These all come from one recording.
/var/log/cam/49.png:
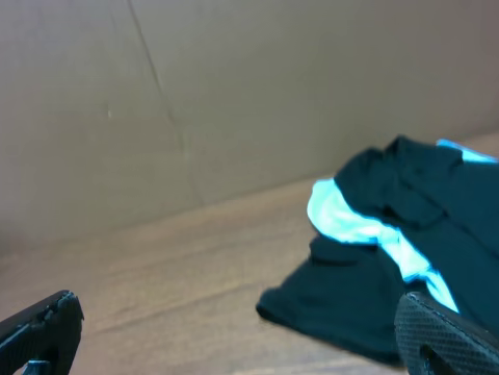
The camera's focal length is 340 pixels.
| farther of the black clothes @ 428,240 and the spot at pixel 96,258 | the spot at pixel 96,258 |
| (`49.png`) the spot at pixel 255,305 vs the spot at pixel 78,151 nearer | the spot at pixel 255,305 |
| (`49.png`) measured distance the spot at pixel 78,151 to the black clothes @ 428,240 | 56 cm |
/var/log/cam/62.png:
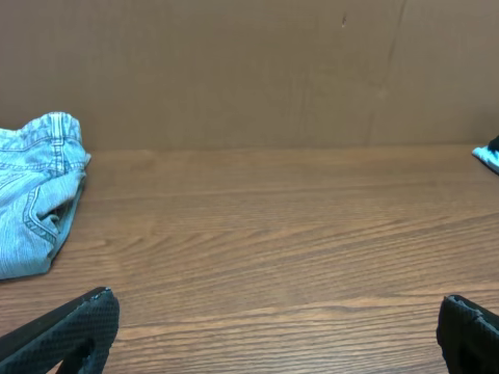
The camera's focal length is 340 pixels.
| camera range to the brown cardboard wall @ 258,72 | 55 cm |
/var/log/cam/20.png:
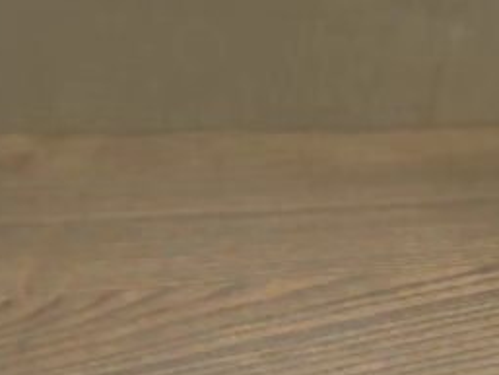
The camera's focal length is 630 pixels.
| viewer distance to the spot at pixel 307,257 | 44 cm |
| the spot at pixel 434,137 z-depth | 65 cm |
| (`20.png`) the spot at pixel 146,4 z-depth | 55 cm |
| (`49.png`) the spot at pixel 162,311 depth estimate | 41 cm |
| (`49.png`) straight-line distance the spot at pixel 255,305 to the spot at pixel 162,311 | 13 cm |
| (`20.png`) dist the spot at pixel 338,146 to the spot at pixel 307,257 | 20 cm |
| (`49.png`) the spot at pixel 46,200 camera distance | 64 cm |
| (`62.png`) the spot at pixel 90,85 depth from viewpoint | 54 cm |
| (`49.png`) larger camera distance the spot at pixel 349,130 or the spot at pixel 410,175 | the spot at pixel 349,130 |
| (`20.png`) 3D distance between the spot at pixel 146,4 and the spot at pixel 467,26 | 31 cm |
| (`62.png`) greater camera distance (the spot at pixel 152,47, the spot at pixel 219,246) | the spot at pixel 152,47 |
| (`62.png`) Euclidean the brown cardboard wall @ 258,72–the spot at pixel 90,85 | 26 cm |
